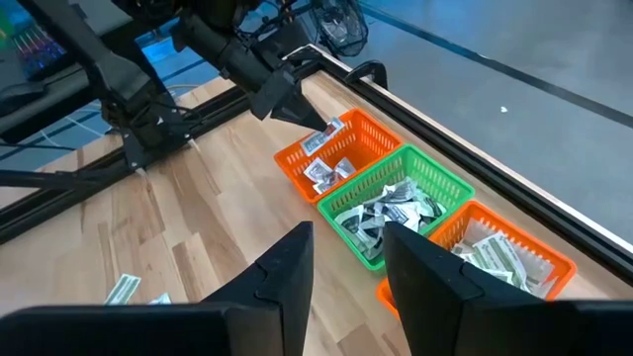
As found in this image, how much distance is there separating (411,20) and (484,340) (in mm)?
2835

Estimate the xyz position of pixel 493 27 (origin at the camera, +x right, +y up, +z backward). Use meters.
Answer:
(1.190, 1.052, -2.203)

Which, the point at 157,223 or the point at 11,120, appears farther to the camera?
the point at 11,120

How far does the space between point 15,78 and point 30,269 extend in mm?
554

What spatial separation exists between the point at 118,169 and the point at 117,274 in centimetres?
21.6

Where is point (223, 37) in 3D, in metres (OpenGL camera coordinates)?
(-0.110, 0.158, -0.355)

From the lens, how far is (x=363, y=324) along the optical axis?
348 mm

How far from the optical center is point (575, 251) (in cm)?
34.5

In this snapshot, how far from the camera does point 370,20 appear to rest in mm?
2647

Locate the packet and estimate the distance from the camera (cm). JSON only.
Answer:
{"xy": [326, 133], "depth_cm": 44.9}

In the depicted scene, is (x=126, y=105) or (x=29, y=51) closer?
(x=126, y=105)

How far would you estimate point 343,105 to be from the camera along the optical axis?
0.599 meters

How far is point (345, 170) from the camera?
0.479 metres

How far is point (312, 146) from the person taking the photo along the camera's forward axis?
48.6cm

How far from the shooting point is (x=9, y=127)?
711 mm

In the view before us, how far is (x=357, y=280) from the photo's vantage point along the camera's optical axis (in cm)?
38.2

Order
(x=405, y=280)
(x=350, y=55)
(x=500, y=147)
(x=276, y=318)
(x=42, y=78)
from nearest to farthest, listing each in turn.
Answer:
(x=276, y=318), (x=405, y=280), (x=42, y=78), (x=500, y=147), (x=350, y=55)

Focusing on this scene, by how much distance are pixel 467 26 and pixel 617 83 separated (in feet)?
3.278
